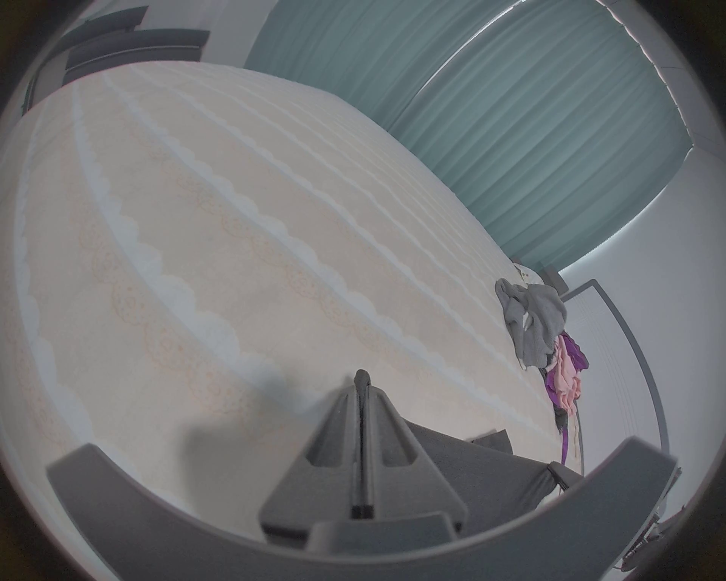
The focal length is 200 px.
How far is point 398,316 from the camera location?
0.157 m

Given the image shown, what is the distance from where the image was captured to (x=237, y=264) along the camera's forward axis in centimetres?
10.0

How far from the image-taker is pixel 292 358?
95 millimetres

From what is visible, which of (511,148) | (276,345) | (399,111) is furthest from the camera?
(399,111)

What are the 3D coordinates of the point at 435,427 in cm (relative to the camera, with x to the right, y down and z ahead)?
(5.3, 9.9, 12.0)

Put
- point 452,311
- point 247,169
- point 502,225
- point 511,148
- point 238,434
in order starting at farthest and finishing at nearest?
point 502,225 > point 511,148 > point 452,311 > point 247,169 > point 238,434

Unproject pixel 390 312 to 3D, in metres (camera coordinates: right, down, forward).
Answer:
(0.022, 0.017, 0.154)

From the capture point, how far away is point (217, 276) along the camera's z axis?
91mm

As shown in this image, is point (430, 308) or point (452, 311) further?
point (452, 311)

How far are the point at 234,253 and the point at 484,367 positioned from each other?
26.7 cm

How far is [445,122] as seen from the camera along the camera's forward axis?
97.5cm

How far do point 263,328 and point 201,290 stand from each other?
0.038 m

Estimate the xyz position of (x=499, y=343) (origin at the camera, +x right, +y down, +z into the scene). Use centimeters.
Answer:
(21.5, 8.2, 26.4)

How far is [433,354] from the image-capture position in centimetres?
15.9

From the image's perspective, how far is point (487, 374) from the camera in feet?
0.647

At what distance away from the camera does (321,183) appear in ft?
0.640

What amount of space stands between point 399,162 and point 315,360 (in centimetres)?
58.9

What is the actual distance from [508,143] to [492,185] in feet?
1.016

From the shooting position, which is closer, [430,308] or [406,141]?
[430,308]

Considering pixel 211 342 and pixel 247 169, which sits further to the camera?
pixel 247 169

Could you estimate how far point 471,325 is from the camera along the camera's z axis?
229mm

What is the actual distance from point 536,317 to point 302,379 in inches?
17.20

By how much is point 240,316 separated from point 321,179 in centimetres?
17.8
